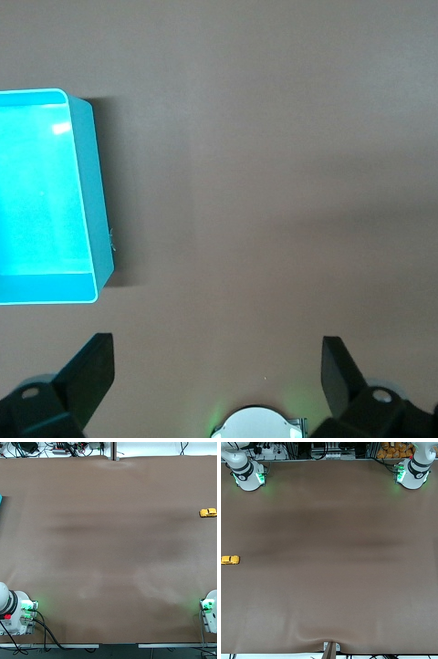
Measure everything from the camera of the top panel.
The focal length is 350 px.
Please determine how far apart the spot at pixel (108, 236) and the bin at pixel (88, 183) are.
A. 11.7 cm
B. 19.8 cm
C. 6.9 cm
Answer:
A. 11.7 cm
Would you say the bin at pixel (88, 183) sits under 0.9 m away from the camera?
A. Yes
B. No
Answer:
A. Yes
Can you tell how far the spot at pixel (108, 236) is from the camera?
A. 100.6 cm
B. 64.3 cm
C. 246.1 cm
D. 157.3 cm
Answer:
B. 64.3 cm
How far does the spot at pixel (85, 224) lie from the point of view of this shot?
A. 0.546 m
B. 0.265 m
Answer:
A. 0.546 m
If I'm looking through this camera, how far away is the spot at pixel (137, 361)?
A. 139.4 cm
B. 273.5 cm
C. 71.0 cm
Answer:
C. 71.0 cm
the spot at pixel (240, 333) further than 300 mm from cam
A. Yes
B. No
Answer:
A. Yes
